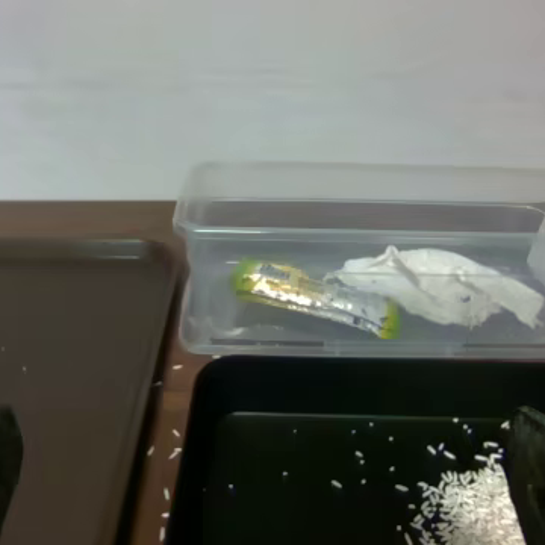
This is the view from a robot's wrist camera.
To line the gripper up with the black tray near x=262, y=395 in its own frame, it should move 3 mm to the right and 131 mm down.
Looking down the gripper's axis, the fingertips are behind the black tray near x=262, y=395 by 179 mm.
